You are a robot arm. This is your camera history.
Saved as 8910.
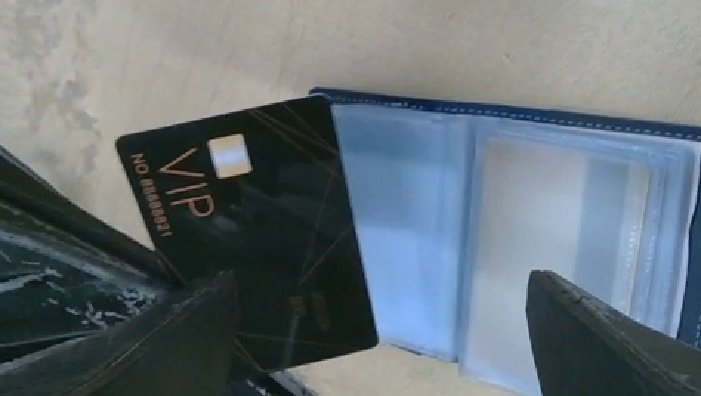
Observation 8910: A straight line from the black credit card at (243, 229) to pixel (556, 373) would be 9 cm long.
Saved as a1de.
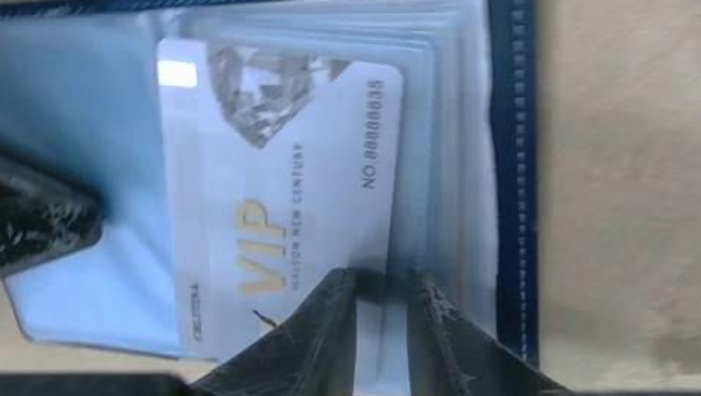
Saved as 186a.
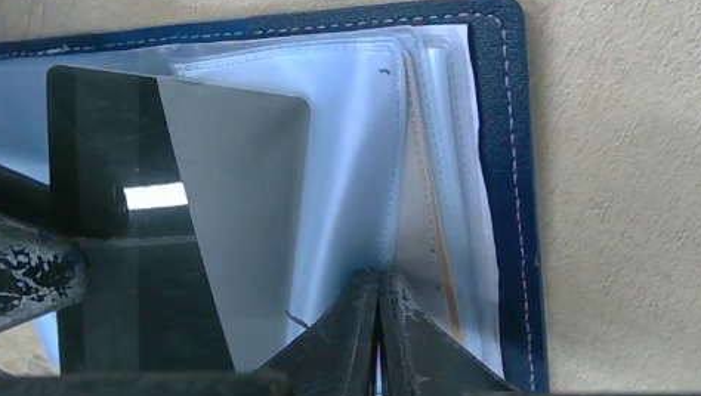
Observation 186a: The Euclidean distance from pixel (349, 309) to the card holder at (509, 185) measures 4 cm.
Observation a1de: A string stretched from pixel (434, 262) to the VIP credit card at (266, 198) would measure 4 cm.
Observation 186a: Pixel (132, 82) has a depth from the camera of 15 cm.
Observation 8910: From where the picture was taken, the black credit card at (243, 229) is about 17 cm away.
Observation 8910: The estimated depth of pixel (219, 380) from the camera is 13 cm.
